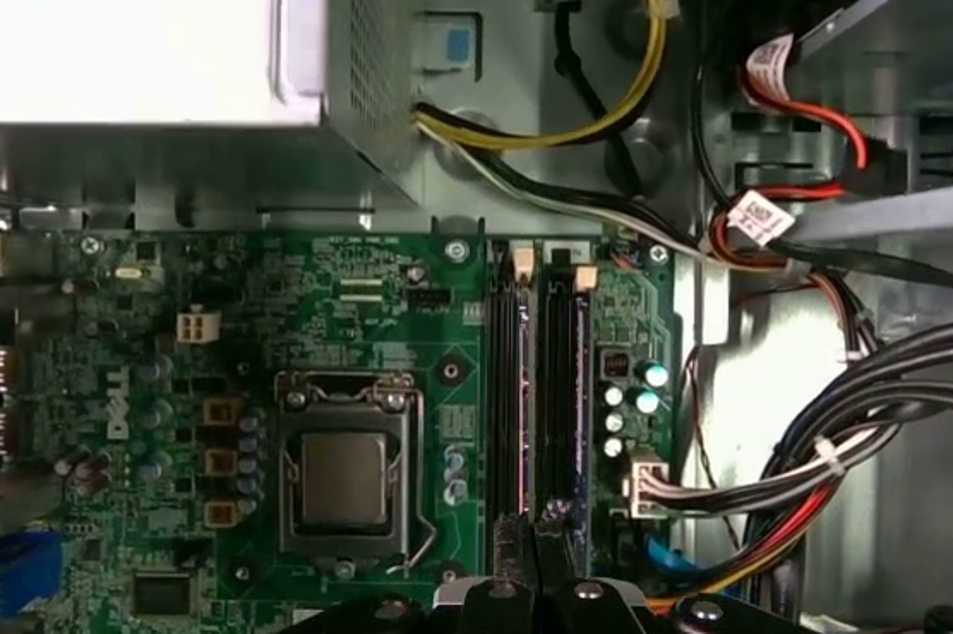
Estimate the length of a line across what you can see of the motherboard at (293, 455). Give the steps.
Actual span ≈ 23.9 cm
Opposite edges: (11, 455), (671, 455)
Span in pixels = 671 - 11 = 660 px
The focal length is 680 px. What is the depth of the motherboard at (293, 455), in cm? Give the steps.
Distance = focal length * actual span / span in pixels = 680 * 23.9 / 660 = 24.6 cm
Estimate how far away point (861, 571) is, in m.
0.265
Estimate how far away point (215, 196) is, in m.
0.212
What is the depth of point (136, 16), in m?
0.104
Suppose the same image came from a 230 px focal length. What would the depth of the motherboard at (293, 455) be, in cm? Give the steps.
Distance = focal length * actual span / span in pixels = 230 * 23.9 / 660 = 8.3 cm
